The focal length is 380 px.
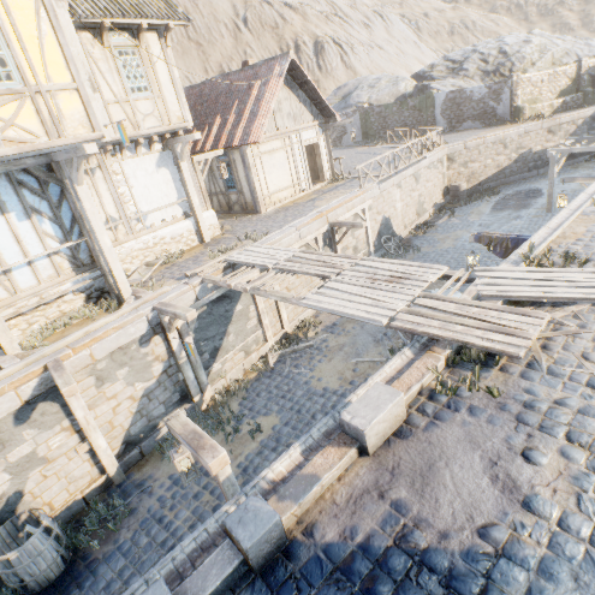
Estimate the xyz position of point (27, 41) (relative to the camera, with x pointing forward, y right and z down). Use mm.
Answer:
(7041, -4936, -4701)

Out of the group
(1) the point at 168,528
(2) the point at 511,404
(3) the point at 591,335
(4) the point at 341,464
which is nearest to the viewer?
(4) the point at 341,464

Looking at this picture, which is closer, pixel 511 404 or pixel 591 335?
pixel 511 404

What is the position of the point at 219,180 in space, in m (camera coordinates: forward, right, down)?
(17.68, -3.57, -5.41)

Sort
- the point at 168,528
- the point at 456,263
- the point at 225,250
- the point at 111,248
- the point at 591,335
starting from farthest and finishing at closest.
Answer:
1. the point at 456,263
2. the point at 225,250
3. the point at 111,248
4. the point at 168,528
5. the point at 591,335

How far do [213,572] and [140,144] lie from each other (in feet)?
40.0

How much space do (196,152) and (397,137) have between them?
20.5 meters

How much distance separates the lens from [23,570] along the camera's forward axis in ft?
23.4

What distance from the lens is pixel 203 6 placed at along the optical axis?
6523 centimetres

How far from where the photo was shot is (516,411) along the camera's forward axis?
14.9ft

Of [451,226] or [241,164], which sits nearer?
[241,164]

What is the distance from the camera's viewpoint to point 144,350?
9.66 m

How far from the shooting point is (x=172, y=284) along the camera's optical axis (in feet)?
36.5

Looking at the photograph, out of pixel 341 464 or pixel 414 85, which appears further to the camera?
pixel 414 85

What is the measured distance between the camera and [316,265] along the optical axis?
9.36 meters

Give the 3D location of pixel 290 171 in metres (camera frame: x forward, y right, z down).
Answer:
(17.99, -0.31, -6.00)

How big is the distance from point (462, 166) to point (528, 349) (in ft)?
71.7

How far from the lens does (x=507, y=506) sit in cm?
362

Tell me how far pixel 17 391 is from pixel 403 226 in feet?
57.1

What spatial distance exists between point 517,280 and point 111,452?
30.7 feet

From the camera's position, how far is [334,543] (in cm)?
369

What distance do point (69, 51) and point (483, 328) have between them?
30.1 feet

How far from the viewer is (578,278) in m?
6.69
